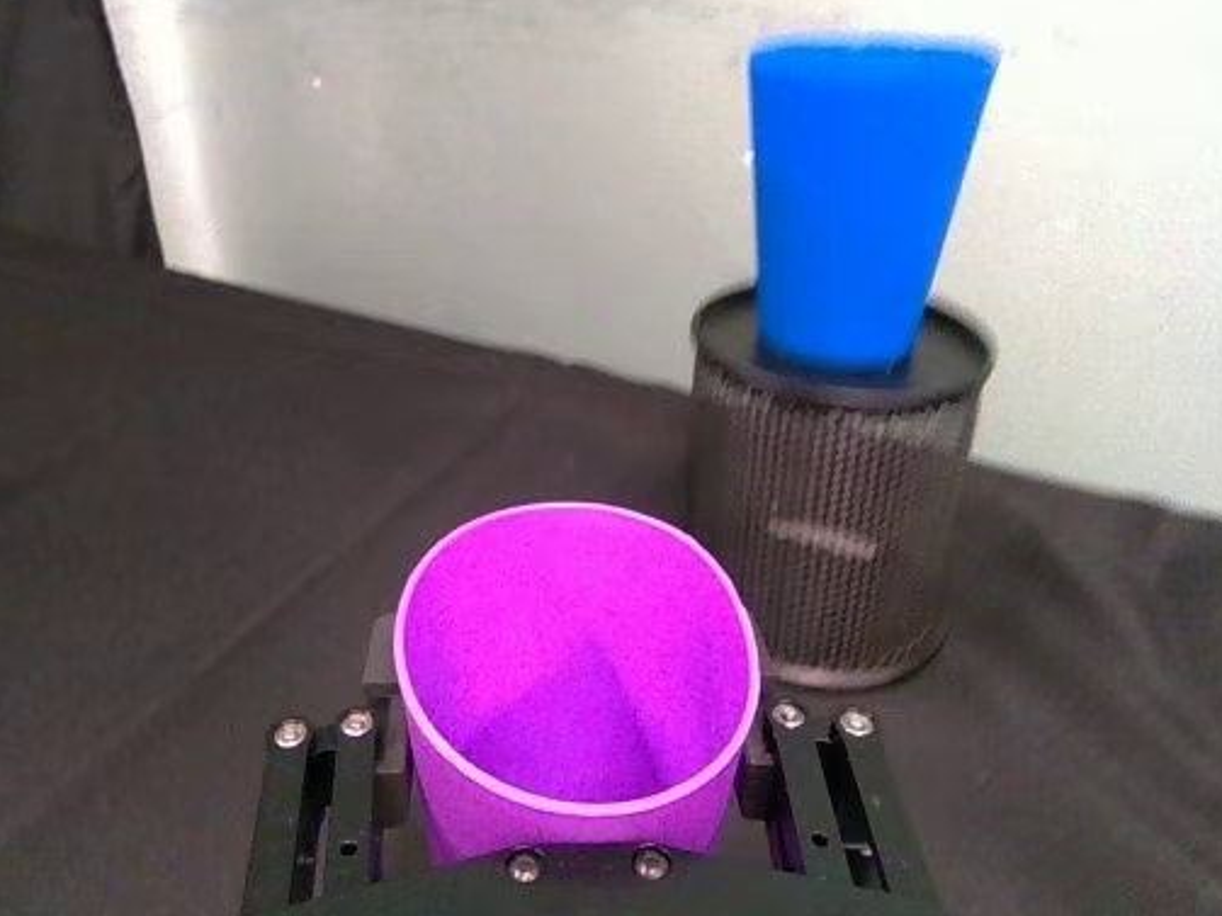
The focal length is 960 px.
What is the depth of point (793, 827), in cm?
12.6
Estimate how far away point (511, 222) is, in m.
0.835
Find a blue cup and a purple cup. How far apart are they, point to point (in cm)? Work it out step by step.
Blue cup: at (866, 117), depth: about 23.1 cm
Purple cup: at (574, 645), depth: about 16.5 cm
Difference across the image: about 13.1 cm
Depth difference = 23.1 - 16.5 = 6.6 cm
Straight-line distance = sqrt(difference across the image^2 + depth difference^2) = sqrt(13.1^2 + 6.6^2) = 14.7 cm
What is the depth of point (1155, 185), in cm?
58.3
